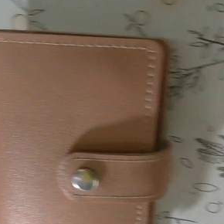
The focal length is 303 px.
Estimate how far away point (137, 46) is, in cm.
10.4
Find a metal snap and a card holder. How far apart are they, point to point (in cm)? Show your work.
Metal snap: pixel (84, 181), depth ≈ 11.6 cm
Card holder: pixel (69, 112), depth ≈ 11.3 cm
Gap in the image plane ≈ 2.7 cm
Depth gap = 11.6 - 11.3 = 0.3 cm
Straight-line distance = √(gap in the image plane² + depth gap²) = √(2.7² + 0.3²) = 2.7 cm
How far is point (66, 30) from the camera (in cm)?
12.7
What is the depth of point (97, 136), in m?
0.115
